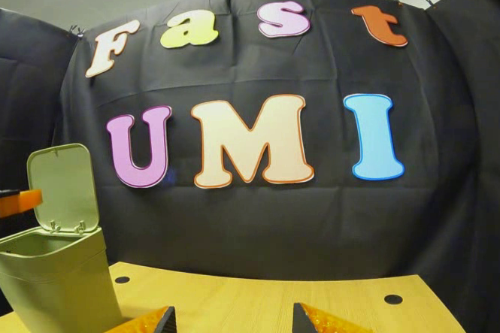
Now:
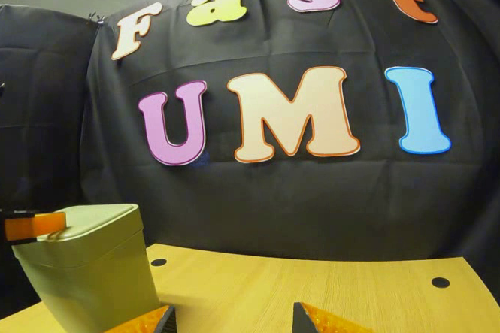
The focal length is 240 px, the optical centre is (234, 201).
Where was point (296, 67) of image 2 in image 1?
[258, 95]
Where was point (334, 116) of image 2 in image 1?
[290, 144]
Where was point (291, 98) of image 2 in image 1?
[250, 127]
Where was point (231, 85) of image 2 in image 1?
[194, 111]
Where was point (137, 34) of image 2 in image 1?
[112, 52]
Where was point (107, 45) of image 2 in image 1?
[83, 61]
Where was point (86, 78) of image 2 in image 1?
[59, 94]
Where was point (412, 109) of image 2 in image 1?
[367, 136]
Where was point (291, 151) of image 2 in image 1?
[248, 178]
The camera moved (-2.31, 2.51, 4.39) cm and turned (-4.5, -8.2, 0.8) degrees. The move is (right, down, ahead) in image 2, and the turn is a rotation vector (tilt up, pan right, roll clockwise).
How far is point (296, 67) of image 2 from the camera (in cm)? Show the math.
Same point in image 1: (258, 95)
Lens distortion: too large to triangulate
Depth ≈ 63.3 cm
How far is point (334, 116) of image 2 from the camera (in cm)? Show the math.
Same point in image 1: (290, 144)
Lens distortion: too large to triangulate
Depth ≈ 63.0 cm
